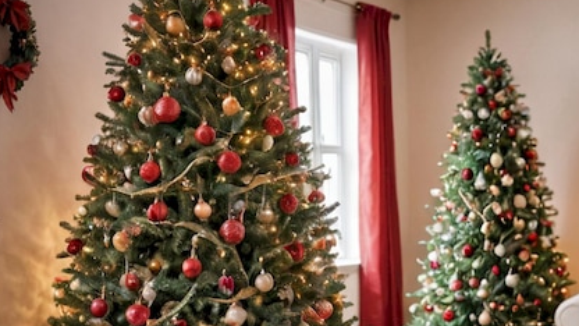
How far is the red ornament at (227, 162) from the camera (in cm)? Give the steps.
Endpoints: (216, 161), (242, 161)
Real size ~ 9.5 cm
Size in the image = 242 - 216 = 26 px
Focal length ~ 1100 px
Depth = focal length * real size / size in the image = 1100 * 9.5 / 26 = 401.9 cm
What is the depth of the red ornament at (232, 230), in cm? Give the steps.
Endpoints: (232, 218), (232, 245)
Real size ~ 10.0 cm
Size in the image = 245 - 218 = 27 px
Depth = focal length * real size / size in the image = 1100 * 10.0 / 27 = 407.4 cm
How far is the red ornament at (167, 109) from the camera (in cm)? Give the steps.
Endpoints: (167, 94), (167, 123)
Real size ~ 11.0 cm
Size in the image = 123 - 94 = 29 px
Depth = focal length * real size / size in the image = 1100 * 11.0 / 29 = 417.2 cm
